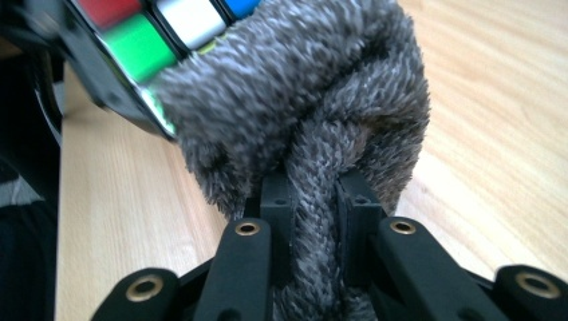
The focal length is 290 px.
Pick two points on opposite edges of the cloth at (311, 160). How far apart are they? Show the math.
True size ≈ 8.2 cm
Edge pixels: (185, 160), (417, 160)
Apparent size = 417 - 185 = 232 px
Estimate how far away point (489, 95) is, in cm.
24.5
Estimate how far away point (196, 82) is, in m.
0.076
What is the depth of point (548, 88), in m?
0.243
